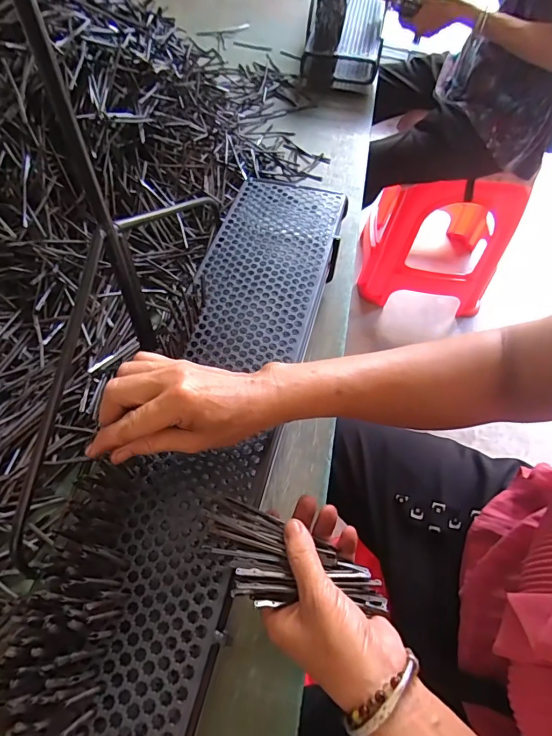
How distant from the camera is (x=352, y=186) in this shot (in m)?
0.732

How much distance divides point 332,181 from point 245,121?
0.225 m

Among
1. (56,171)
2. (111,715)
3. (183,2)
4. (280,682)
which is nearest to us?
(111,715)

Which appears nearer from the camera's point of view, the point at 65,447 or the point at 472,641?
the point at 472,641

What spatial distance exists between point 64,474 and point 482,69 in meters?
1.113

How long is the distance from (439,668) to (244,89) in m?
1.000

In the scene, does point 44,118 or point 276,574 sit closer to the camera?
point 276,574

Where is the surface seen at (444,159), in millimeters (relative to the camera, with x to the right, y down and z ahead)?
(382, -477, 967)

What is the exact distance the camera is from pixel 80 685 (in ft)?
0.914

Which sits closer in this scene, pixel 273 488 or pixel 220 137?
pixel 273 488

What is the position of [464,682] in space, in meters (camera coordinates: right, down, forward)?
(0.152, 0.253, 0.353)

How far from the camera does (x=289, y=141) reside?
0.792m

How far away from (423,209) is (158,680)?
3.924 ft

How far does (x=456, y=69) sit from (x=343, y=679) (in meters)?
1.285

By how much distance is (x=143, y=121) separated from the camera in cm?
60.5

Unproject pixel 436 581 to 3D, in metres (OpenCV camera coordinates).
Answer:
(0.154, 0.205, 0.418)

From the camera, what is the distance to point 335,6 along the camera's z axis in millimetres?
872

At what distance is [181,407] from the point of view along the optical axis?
28.7 centimetres

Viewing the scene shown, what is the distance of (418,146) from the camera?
96.1cm

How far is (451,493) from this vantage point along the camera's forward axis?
47.6cm

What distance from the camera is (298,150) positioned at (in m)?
0.774

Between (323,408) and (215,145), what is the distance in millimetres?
536

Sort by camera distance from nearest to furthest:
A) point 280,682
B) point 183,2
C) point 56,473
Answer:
point 280,682
point 56,473
point 183,2
